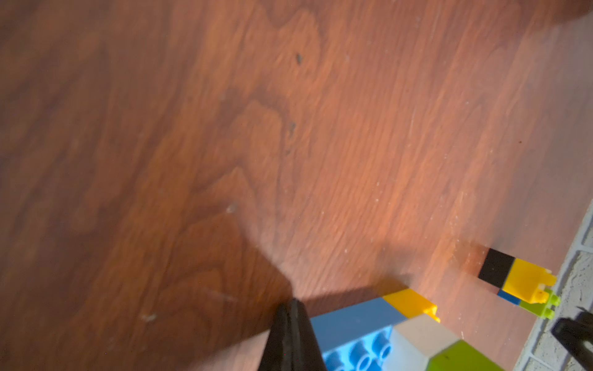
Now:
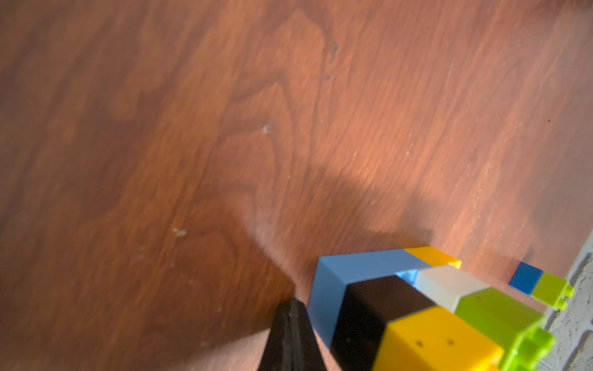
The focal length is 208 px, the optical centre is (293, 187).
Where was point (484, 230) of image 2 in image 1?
[465, 252]
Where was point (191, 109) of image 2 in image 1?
[152, 208]
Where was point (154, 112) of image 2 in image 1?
[115, 218]
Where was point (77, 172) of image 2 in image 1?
[41, 286]
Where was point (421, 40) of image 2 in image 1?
[379, 100]
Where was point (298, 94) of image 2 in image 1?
[259, 172]
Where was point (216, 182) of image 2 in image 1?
[183, 266]
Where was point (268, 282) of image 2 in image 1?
[244, 343]
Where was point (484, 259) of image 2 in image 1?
[468, 277]
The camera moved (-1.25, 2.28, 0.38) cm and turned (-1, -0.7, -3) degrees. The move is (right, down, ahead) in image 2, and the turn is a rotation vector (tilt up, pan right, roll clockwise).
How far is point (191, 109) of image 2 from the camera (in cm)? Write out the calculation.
In image 1: (152, 208)
Lens distortion: small
Corrected for the turn = (152, 208) rotated by (1, 0.7, 3) degrees = (155, 197)
Parallax in y = 197 - 109 = 88 px
Pixels from centre = 197 - 187 = 10 px
Depth = (focal length * move down - pixels from centre * move ahead) / parallax = (208 * 2.28 - 10 * 0.38) / 88 = (474.24 - 3.8) / 88 = 470.44 / 88 = 5.3 cm
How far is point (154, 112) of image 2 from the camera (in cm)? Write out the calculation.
In image 1: (115, 218)
Lens distortion: small
Corrected for the turn = (115, 218) rotated by (1, 0.7, 3) degrees = (118, 205)
Parallax in y = 205 - 112 = 93 px
Pixels from centre = 205 - 187 = 18 px
Depth = (focal length * move down - pixels from centre * move ahead) / parallax = (208 * 2.28 - 18 * 0.38) / 93 = (474.24 - 6.84) / 93 = 467.4 / 93 = 5.0 cm
